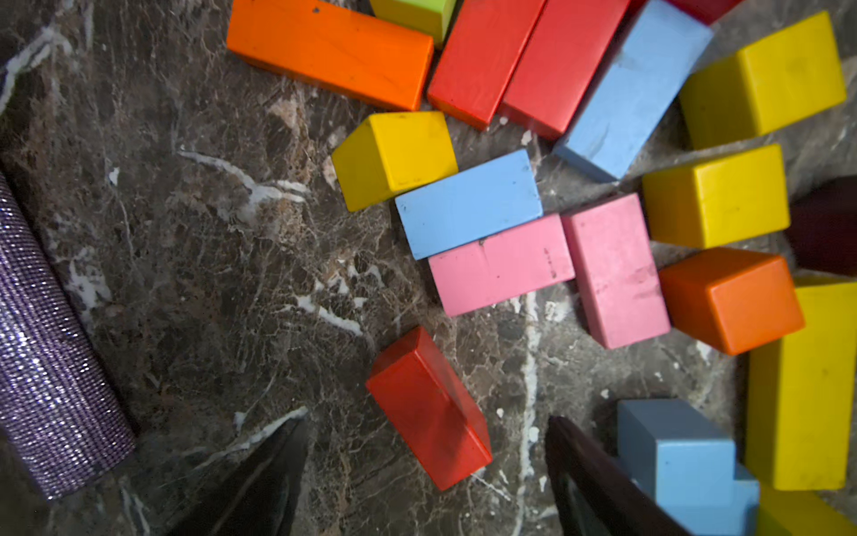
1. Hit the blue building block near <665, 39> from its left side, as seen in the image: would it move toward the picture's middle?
No.
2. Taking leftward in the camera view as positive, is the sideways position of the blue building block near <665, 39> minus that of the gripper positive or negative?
Negative.
